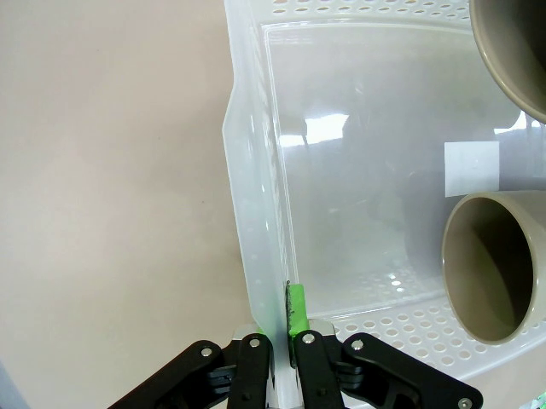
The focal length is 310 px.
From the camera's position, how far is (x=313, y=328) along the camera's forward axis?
110mm

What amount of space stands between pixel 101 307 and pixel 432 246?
0.270 metres

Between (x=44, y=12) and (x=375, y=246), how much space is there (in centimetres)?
33.5

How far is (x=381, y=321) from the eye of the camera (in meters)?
0.195

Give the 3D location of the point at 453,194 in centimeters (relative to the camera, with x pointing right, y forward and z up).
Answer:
(12.4, 18.7, 1.0)

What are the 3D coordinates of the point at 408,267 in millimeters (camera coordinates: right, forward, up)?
(96, 202, -42)

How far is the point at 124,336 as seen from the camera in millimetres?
236

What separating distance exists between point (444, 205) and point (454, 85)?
8.3 centimetres

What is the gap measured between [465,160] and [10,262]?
411mm

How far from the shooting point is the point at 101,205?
0.209 meters

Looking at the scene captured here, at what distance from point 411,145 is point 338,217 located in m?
0.068

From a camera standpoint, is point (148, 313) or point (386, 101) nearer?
point (386, 101)

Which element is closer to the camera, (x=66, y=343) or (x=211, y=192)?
(x=211, y=192)

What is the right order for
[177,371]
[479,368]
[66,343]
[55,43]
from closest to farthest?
[177,371] < [479,368] < [55,43] < [66,343]

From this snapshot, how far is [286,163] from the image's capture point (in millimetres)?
191

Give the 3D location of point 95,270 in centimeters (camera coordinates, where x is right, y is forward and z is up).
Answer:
(-14.6, 22.2, -5.1)

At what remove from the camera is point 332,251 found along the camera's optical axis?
0.668ft

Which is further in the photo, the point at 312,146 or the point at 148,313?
the point at 148,313

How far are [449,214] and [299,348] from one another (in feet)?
0.507

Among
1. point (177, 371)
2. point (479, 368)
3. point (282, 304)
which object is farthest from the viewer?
point (479, 368)

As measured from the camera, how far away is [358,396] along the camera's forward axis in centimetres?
9.1

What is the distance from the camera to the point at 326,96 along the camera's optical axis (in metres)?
0.181

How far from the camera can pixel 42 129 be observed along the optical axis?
0.650 feet
